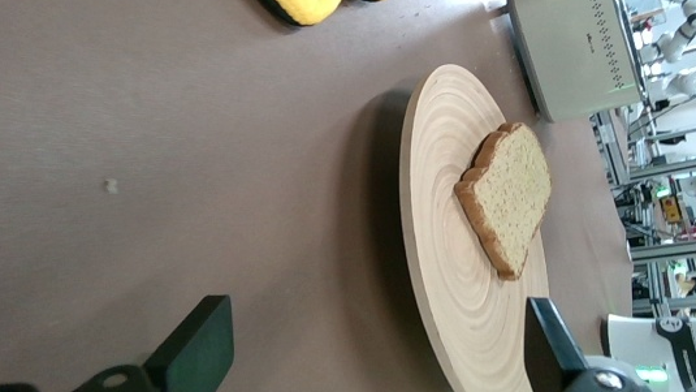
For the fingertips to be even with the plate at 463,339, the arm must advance 8 inches.
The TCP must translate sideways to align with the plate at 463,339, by 2 inches to the right.
